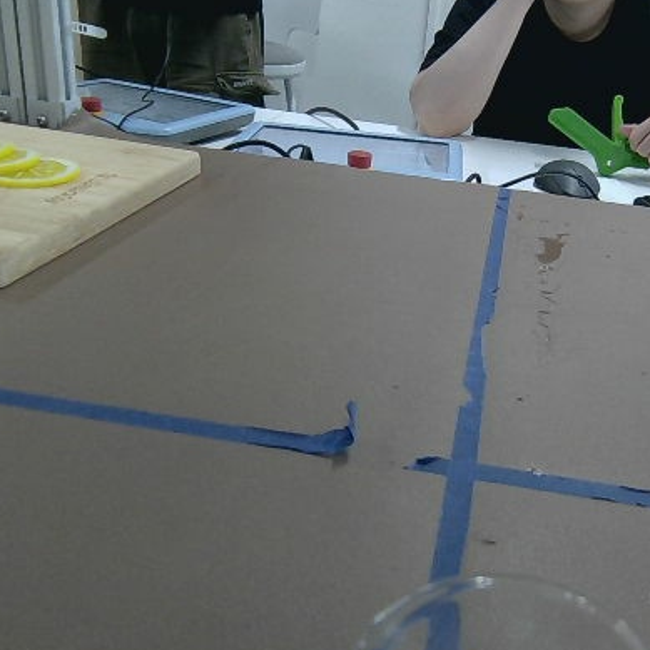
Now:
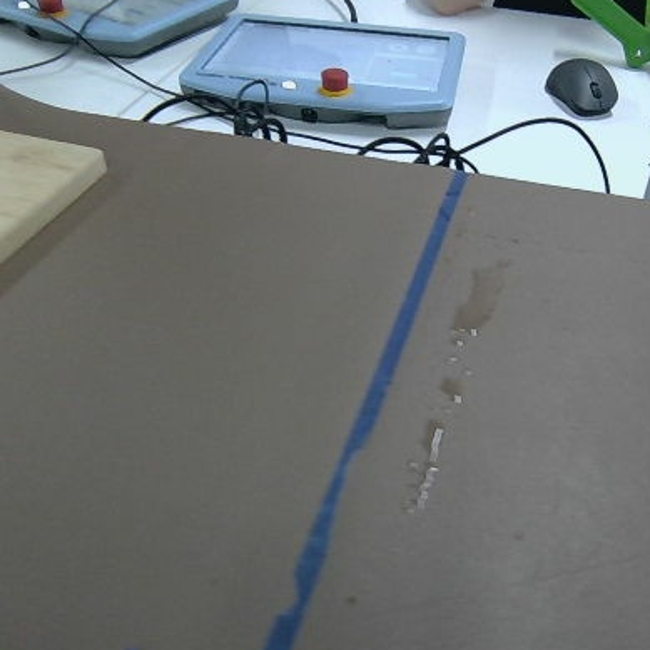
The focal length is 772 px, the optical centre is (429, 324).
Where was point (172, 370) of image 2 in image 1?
[307, 277]
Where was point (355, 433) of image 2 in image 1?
[479, 315]
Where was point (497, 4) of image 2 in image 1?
[475, 134]
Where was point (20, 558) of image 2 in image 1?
[217, 370]
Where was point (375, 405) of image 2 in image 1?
[489, 302]
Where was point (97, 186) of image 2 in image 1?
[195, 180]
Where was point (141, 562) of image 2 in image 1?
[326, 375]
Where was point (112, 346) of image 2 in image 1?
[248, 263]
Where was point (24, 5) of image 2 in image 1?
hidden
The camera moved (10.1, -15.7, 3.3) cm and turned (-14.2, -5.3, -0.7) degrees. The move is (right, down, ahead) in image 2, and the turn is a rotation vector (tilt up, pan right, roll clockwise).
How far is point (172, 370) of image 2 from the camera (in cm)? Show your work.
Match in image 1: (307, 277)
Lens distortion: small
Corrected for the turn = (307, 277) rotated by (14.2, 5.3, 0.7) degrees = (377, 78)
Shift in y = 78 − 370 = -292 px
Pixels from centre = 78 − 324 = -246 px
Depth = (focal length × move down − pixels from centre × move ahead) / shift = (772 × (-15.7) − (-246) × 3.3) / (-292) = (-12120.4 − (-811.8)) / (-292) = -11308.6 / (-292) = 38.7 cm
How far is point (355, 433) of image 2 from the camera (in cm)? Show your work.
Match in image 1: (479, 315)
Lens distortion: small
Corrected for the turn = (479, 315) rotated by (14.2, 5.3, 0.7) degrees = (556, 119)
Shift in y = 119 − 433 = -314 px
Pixels from centre = 119 − 324 = -205 px
Depth = (focal length × move down − pixels from centre × move ahead) / shift = (772 × (-15.7) − (-205) × 3.3) / (-314) = (-12120.4 − (-676.5)) / (-314) = -11443.9 / (-314) = 36.4 cm
